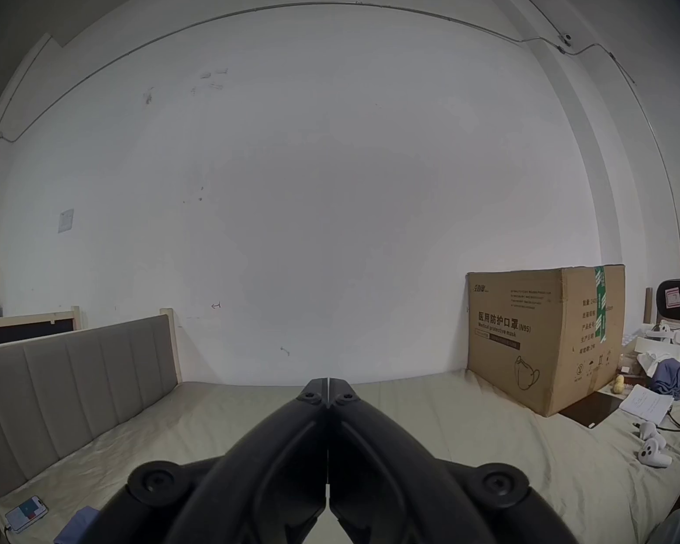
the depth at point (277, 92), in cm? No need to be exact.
roughly 115 centimeters
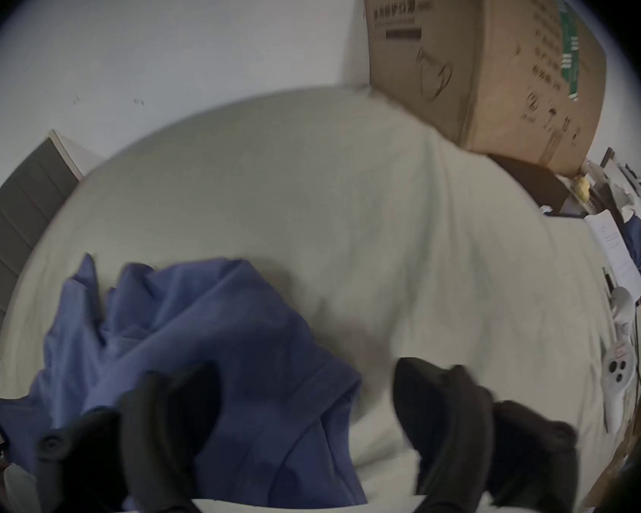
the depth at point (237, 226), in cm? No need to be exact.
roughly 23 centimeters
